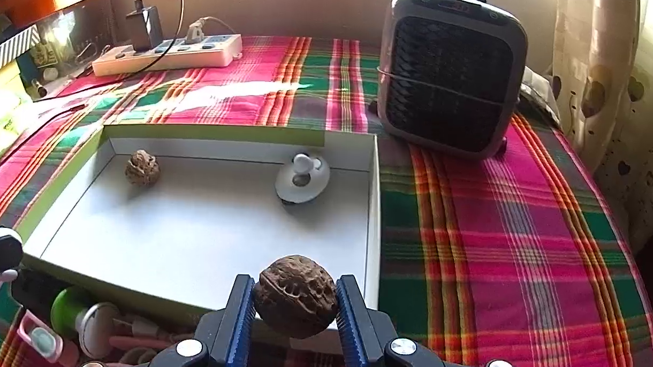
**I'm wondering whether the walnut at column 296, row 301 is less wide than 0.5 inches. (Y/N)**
N

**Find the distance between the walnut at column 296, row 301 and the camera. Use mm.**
About 102 millimetres.

